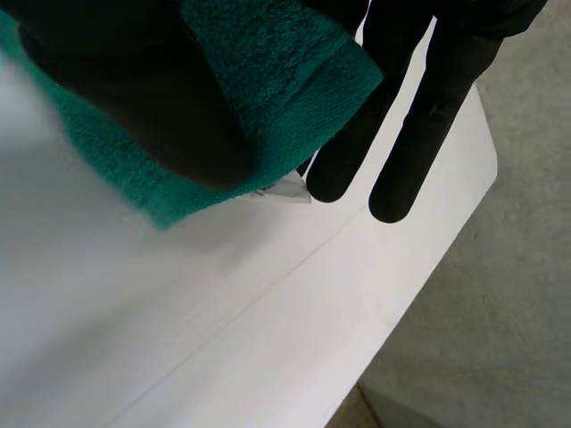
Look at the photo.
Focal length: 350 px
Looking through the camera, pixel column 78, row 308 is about 0.185 metres away.
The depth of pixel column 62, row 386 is 0.178 metres.
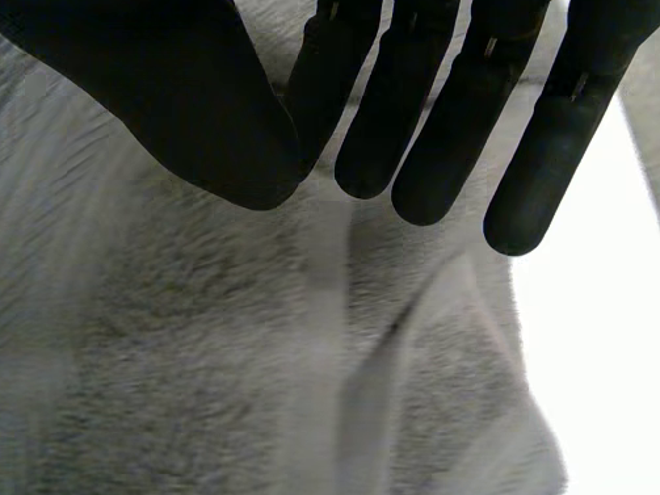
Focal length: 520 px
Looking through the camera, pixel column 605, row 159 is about 0.463 metres away.
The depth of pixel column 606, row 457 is 0.288 metres.
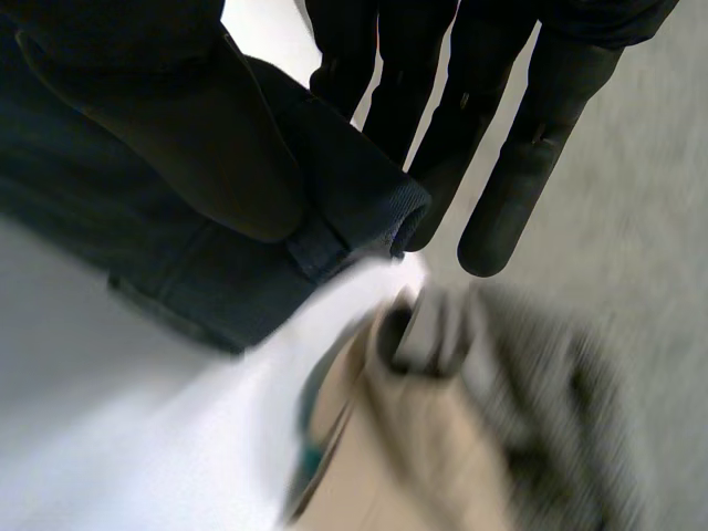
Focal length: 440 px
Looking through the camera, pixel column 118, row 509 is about 0.185 metres away.
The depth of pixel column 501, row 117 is 0.584 metres.
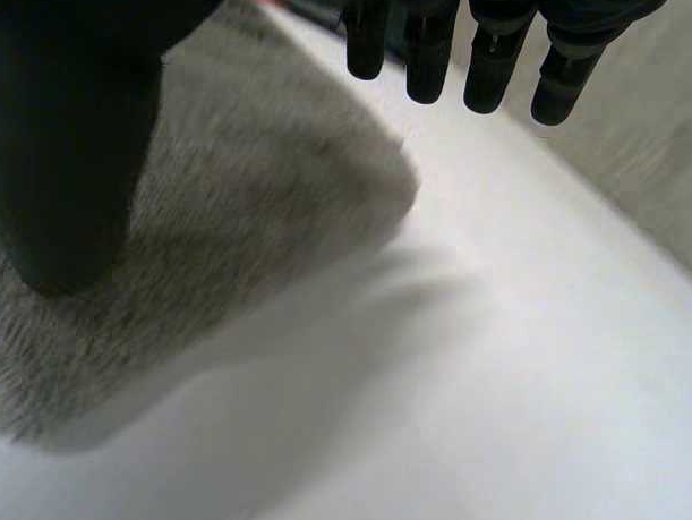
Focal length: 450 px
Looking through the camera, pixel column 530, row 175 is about 0.491 metres away.
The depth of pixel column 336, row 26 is 0.480 metres.
